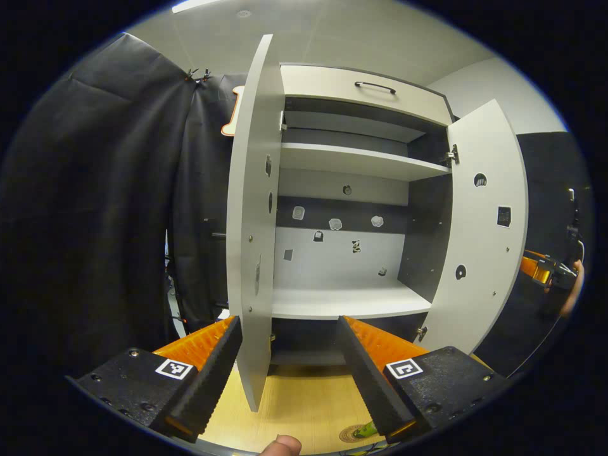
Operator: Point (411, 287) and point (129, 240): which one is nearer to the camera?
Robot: Point (129, 240).
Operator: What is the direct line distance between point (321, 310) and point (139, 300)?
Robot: ~63.3 centimetres.
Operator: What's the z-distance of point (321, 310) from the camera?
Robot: ~49.4 centimetres.
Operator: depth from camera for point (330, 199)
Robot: ~72.0 centimetres.
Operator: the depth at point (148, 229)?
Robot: ~56.7 centimetres.
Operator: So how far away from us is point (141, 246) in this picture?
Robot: ~53.5 centimetres.
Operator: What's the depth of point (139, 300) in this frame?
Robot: ~50.1 centimetres.
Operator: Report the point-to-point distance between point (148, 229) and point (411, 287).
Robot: ~97.7 centimetres.
